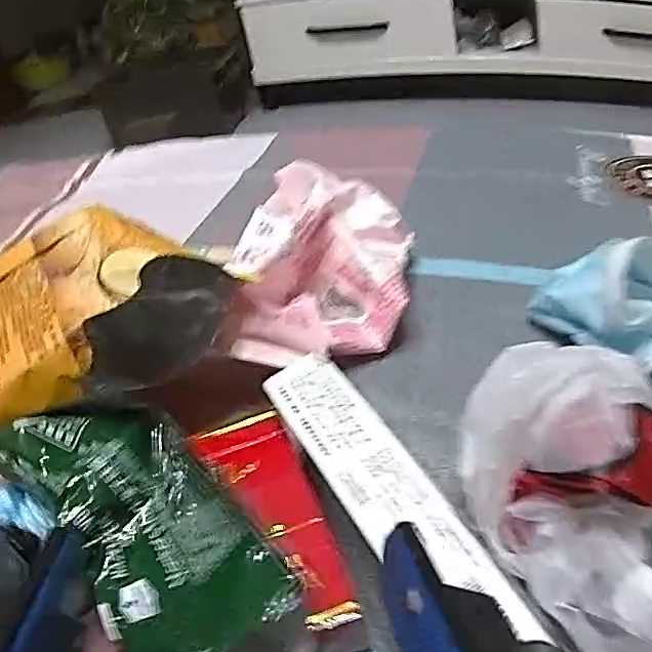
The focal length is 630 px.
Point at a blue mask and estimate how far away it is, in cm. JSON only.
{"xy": [627, 308], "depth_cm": 20.8}
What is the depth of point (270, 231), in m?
0.27
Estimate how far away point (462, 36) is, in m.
1.47
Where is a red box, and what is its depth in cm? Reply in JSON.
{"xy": [277, 492], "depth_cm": 19.3}
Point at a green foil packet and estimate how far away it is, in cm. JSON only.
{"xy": [182, 531], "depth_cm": 14.5}
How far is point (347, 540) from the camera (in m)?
0.20
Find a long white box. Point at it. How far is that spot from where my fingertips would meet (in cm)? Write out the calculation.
Where the fingertips would meet: at (244, 553), depth: about 12.9 cm
Long white box: at (379, 473), depth: about 17.1 cm
Ahead = object depth - fingertip depth = 17.1 - 12.9 = 4.2 cm
Right of the fingertips: about 3.8 cm
Down from the fingertips: about -1.0 cm
Total distance = sqrt(ahead^2 + right^2 + down^2) = sqrt(4.2^2 + 3.8^2 + (-1.0)^2) = 5.8 cm
